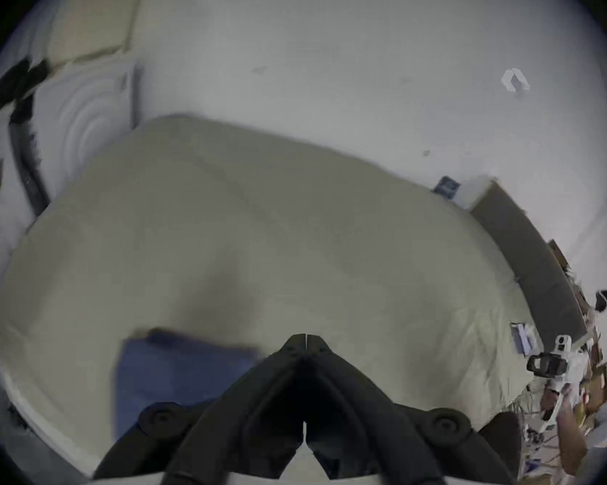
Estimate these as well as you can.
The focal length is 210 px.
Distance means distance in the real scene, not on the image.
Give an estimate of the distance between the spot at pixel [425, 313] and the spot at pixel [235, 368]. 43.8 cm.
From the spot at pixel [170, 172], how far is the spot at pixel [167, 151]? 14.4 cm.
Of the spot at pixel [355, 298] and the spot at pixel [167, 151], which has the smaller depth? The spot at pixel [355, 298].
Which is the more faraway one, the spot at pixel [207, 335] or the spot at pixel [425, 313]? The spot at pixel [425, 313].
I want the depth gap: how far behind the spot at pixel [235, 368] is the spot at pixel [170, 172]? 23.5 cm.
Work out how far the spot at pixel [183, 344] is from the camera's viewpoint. 24.2 cm.
